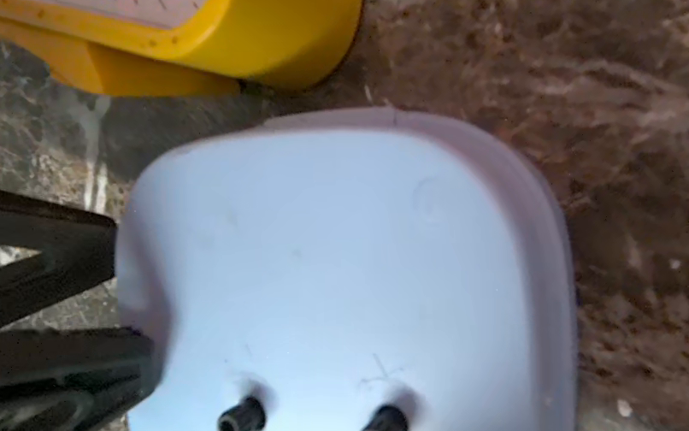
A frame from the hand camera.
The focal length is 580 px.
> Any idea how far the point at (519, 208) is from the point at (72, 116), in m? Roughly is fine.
0.15 metres
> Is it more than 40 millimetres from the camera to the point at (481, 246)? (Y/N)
Y
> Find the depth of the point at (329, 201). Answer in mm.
97 millimetres
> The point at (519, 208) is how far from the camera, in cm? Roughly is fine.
9 centimetres
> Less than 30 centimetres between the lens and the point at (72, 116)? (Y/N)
Y
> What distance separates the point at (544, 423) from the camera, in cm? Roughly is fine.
9 centimetres
